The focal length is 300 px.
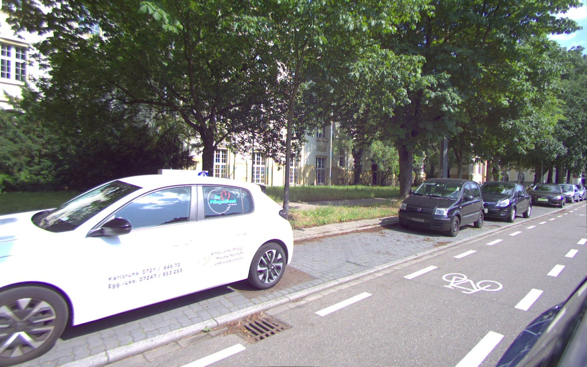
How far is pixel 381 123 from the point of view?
16932mm

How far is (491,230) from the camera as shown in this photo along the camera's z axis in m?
9.18

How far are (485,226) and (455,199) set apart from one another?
2.60 m

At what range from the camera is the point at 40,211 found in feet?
11.5

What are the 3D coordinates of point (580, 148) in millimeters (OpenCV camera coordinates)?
(27502, -2894, 28690)

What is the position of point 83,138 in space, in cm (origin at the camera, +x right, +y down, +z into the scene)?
(-939, -183, 1380)

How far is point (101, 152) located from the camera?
1586 centimetres

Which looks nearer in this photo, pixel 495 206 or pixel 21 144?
pixel 495 206

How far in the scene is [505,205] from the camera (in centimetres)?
1111

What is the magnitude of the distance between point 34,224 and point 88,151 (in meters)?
14.8

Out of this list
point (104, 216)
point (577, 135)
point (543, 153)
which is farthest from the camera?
point (577, 135)

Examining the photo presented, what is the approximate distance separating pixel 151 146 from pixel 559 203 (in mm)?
23907

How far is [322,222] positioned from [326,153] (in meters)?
27.5

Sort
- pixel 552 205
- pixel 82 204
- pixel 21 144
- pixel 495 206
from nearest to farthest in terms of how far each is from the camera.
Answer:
pixel 82 204
pixel 495 206
pixel 21 144
pixel 552 205

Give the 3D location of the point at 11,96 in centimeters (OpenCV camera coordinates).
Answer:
(-1755, -505, 1913)

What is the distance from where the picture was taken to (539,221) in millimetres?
11345

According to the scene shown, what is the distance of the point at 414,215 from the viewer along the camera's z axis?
27.5 feet

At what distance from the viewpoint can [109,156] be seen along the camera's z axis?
17001mm

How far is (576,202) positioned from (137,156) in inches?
1197

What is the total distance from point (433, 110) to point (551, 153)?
67.9 feet

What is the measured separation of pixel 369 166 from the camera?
43741mm

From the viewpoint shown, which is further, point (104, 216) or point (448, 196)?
point (448, 196)

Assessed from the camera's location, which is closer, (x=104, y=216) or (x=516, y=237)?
(x=104, y=216)
